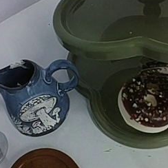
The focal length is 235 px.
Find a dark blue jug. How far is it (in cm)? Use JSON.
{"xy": [36, 100], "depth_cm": 28.3}
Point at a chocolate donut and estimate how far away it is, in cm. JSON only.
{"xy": [149, 104], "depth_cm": 25.3}
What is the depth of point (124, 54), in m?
0.212
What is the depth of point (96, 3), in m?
0.275
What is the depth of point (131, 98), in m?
0.258
